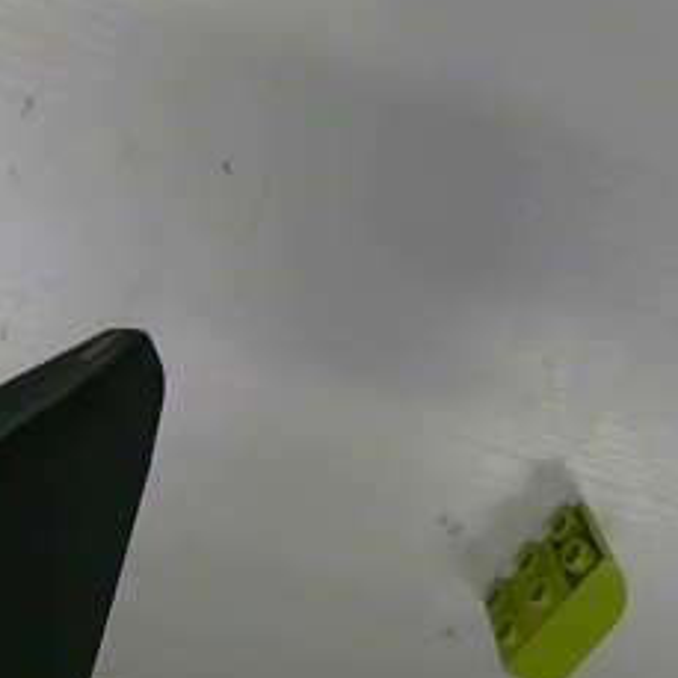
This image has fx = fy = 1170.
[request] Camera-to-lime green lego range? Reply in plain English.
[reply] The camera is 344 mm from the lime green lego.
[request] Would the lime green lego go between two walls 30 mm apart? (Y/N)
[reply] N
